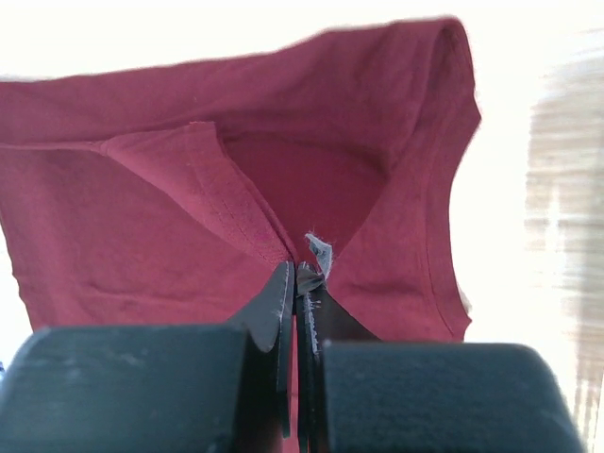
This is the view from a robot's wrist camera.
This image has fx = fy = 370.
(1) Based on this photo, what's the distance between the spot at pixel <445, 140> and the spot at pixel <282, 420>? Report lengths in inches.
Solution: about 9.3 inches
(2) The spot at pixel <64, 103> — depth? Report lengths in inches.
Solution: about 16.2 inches
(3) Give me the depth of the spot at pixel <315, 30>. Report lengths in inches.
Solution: about 11.0 inches
